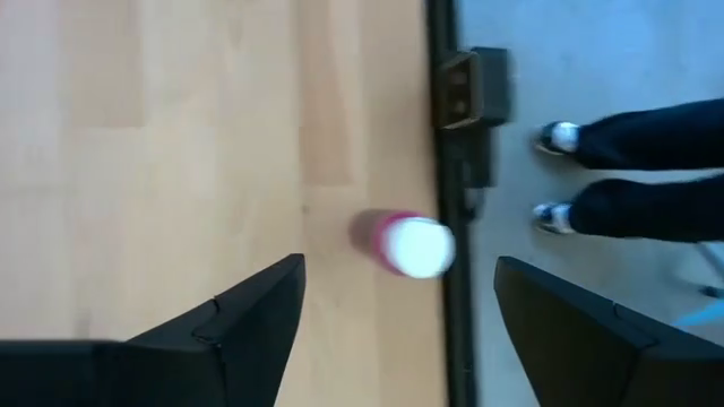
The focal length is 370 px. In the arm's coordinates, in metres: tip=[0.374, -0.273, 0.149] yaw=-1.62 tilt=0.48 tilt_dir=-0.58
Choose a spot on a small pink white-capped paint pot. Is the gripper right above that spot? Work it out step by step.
Small pink white-capped paint pot: at (398, 236)
Spot straight below the gripper: (326, 247)
Gap right in the image: about 0.019 m
Gap up in the image: about 0.009 m
Image right, in the arm's axes = (cos(yaw), sin(yaw)) = (cos(-1.62), sin(-1.62)) = (-0.049, -0.999)
Image up, in the arm's axes = (-sin(yaw), cos(yaw)) = (0.999, -0.049)
Move = gap right * image right + gap up * image up = 0.019 * (-0.049, -0.999) + 0.009 * (0.999, -0.049) = (0.008, -0.019) m
Goal = tip + move = (0.374, -0.273) + (0.008, -0.019) = (0.382, -0.292) m
Length of the move = sqrt(0.008^2 + (-0.019)^2) = 0.021 m
Lined up (within 0.02 m)? 0.021 >= 0.02, so no
